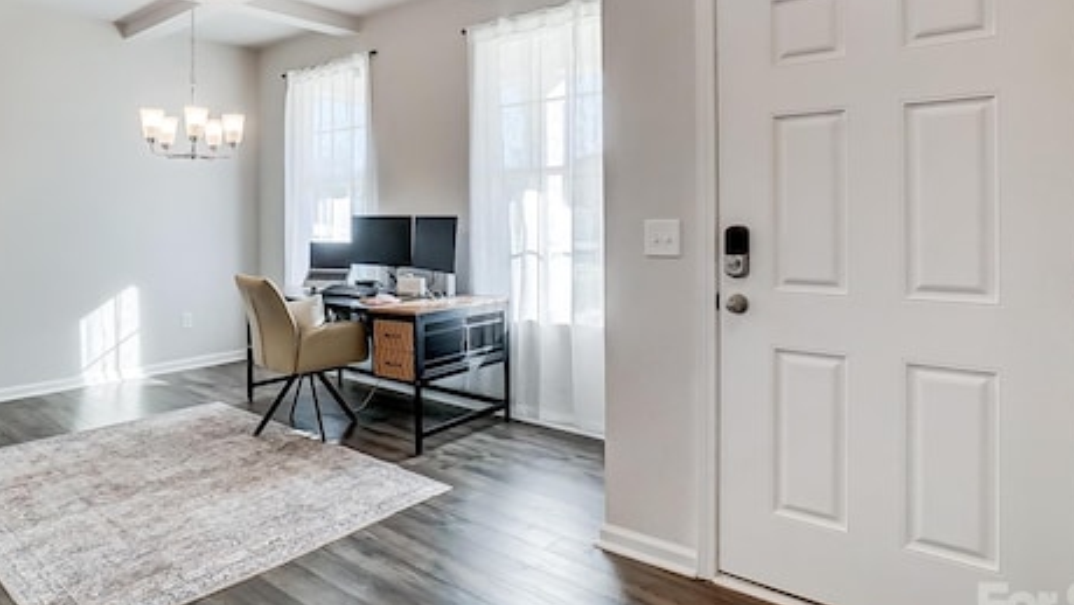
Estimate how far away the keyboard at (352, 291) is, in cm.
461.3
